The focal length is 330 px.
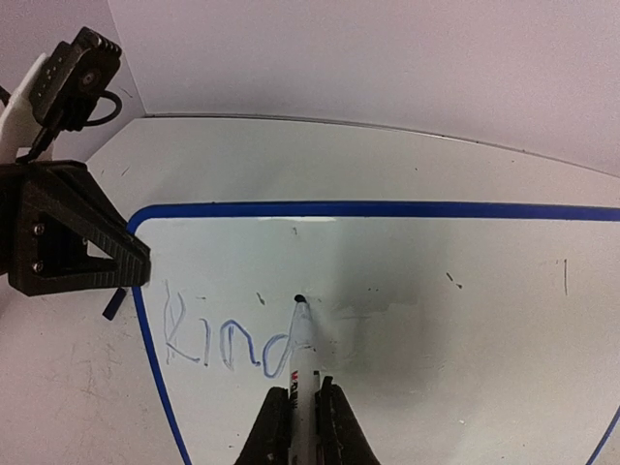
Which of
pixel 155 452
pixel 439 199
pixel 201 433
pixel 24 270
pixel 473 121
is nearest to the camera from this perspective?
pixel 24 270

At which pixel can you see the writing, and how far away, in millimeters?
[223, 341], 156 millimeters

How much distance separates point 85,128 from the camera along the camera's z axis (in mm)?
596

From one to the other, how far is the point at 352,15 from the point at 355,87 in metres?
0.134

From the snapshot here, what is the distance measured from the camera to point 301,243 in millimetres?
139

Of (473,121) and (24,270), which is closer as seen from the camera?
(24,270)

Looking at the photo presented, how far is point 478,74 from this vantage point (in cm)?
43.7

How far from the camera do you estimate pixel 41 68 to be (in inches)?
4.65

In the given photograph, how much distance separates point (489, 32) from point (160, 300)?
52.5cm

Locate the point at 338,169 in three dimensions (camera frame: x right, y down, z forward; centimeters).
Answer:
(5.1, -9.2, 47.1)

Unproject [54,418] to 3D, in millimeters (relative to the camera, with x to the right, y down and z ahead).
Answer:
(-264, 196, 249)

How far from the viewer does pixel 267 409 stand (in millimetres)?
78

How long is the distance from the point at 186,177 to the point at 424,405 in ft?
1.525

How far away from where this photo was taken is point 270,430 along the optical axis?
69mm

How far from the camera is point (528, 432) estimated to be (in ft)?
0.499

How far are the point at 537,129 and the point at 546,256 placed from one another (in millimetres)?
476

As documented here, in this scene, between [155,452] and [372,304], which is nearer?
[372,304]

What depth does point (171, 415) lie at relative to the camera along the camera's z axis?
0.175m

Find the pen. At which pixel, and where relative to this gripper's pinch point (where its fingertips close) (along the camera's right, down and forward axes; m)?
(302, 339), offset (-0.002, -0.011, 0.028)
